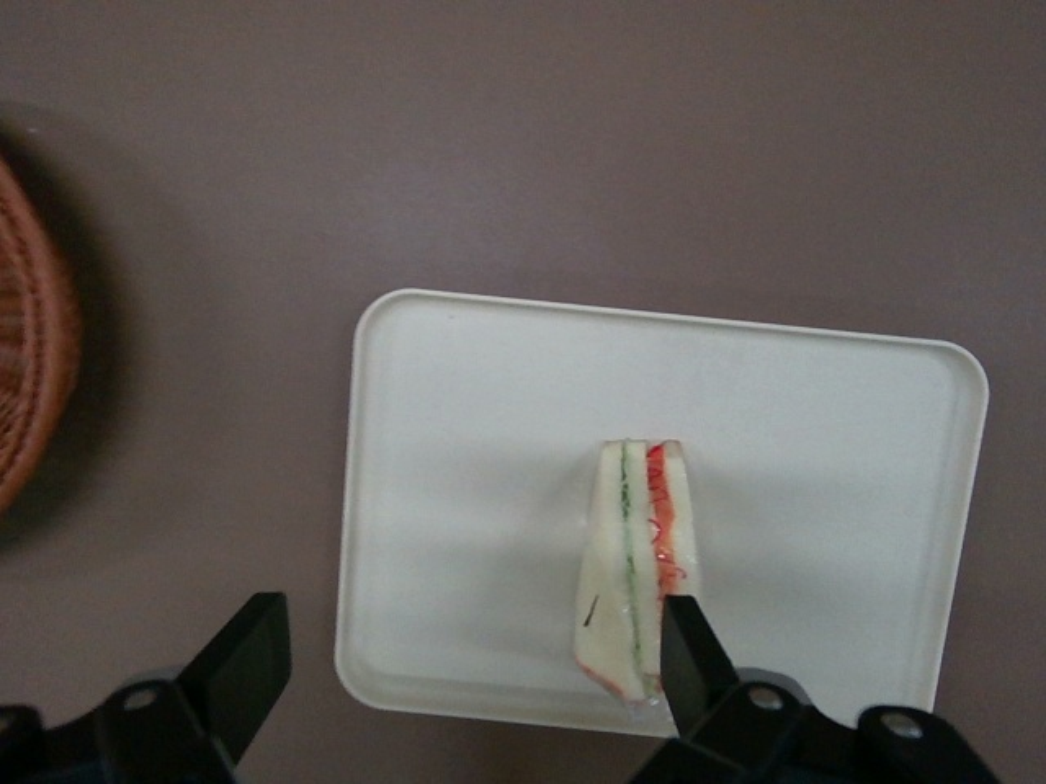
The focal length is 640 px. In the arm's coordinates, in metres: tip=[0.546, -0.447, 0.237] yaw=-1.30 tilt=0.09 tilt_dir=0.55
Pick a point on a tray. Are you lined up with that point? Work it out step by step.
Tray: pixel (492, 489)
Spot straight below the gripper: (515, 455)
Error right in the picture ≈ -0.014 m
Error up in the picture ≈ -0.021 m
Picture right, in the arm's axes = (cos(yaw), sin(yaw)) = (cos(-1.30), sin(-1.30)) = (0.267, -0.964)
Picture up, in the arm's axes = (-sin(yaw), cos(yaw)) = (0.964, 0.267)
Move = error right · picture right + error up · picture up = -0.014 · (0.267, -0.964) + (-0.021) · (0.964, 0.267) = (-0.024, 0.008) m
New position = tip + move = (0.546, -0.447) + (-0.024, 0.008) = (0.522, -0.439) m
Length of the move = √((-0.024)² + 0.008²) = 0.025 m
Lined up (within 0.02 m)? 0.025 ≥ 0.02, so no
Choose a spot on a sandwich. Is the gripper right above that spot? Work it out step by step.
Sandwich: pixel (641, 564)
Spot straight below the gripper: (515, 455)
Error right in the picture ≈ 0.071 m
Error up in the picture ≈ -0.054 m
Picture right, in the arm's axes = (cos(yaw), sin(yaw)) = (cos(-1.30), sin(-1.30)) = (0.267, -0.964)
Picture up, in the arm's axes = (-sin(yaw), cos(yaw)) = (0.964, 0.267)
Move = error right · picture right + error up · picture up = 0.071 · (0.267, -0.964) + (-0.054) · (0.964, 0.267) = (-0.033, -0.083) m
New position = tip + move = (0.546, -0.447) + (-0.033, -0.083) = (0.513, -0.530) m
Length of the move = √((-0.033)² + (-0.083)²) = 0.089 m
Lined up (within 0.02 m)? 0.089 ≥ 0.02, so no
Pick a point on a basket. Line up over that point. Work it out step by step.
Basket: pixel (31, 327)
Spot straight below the gripper: (515, 455)
Error right in the picture ≈ -0.250 m
Error up in the picture ≈ 0.080 m
Picture right, in the arm's axes = (cos(yaw), sin(yaw)) = (cos(-1.30), sin(-1.30)) = (0.267, -0.964)
Picture up, in the arm's axes = (-sin(yaw), cos(yaw)) = (0.964, 0.267)
Move = error right · picture right + error up · picture up = -0.250 · (0.267, -0.964) + 0.080 · (0.964, 0.267) = (0.010, 0.262) m
New position = tip + move = (0.546, -0.447) + (0.010, 0.262) = (0.556, -0.185) m
Length of the move = √(0.010² + 0.262²) = 0.262 m
Already lined up (within 0.02 m)? 0.262 ≥ 0.02, so no
